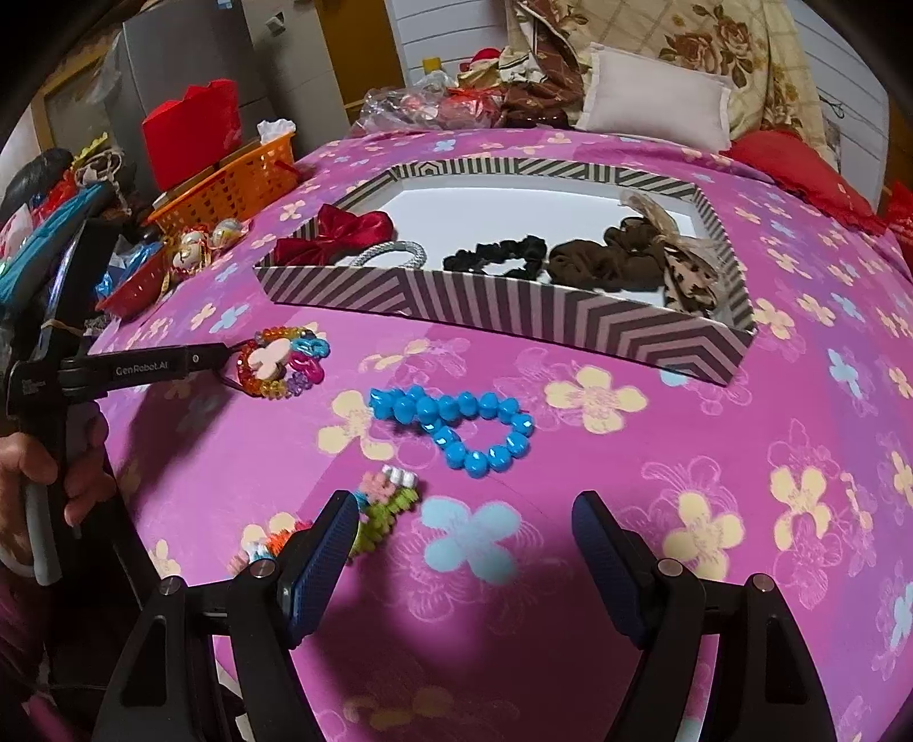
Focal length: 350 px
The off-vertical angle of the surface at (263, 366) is 85°.
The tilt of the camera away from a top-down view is 43°.
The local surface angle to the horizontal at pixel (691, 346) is 87°.
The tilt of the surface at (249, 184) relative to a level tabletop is 81°.
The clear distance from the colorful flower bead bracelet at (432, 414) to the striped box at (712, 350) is 0.040 m.
